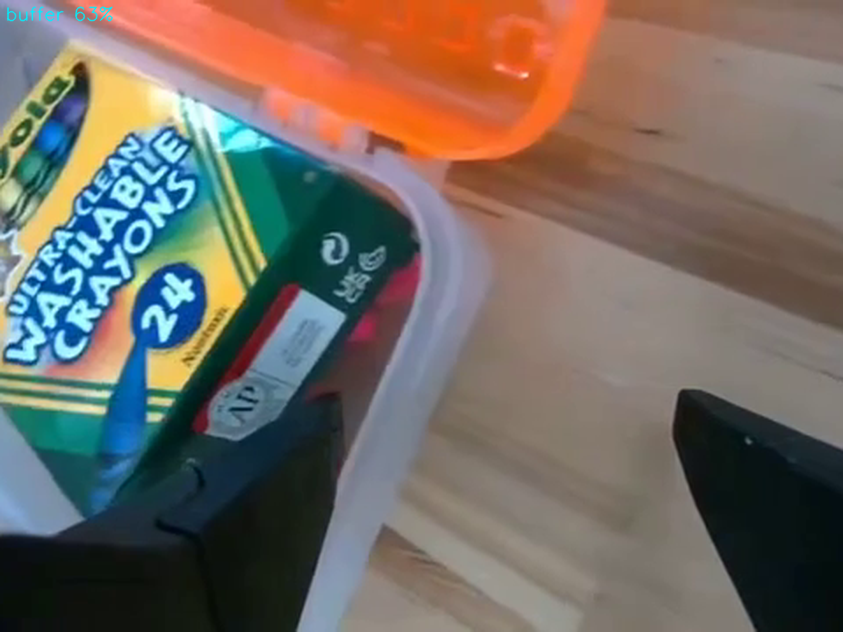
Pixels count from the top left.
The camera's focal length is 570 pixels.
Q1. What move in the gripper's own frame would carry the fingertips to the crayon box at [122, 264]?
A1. Left by 2.9 inches; up by 1.1 inches; forward by 0.2 inches

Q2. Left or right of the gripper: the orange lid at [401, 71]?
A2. Left

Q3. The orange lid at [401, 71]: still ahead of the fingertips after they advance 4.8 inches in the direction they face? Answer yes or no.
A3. No

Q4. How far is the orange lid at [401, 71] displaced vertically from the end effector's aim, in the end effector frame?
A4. Up by 2.5 inches

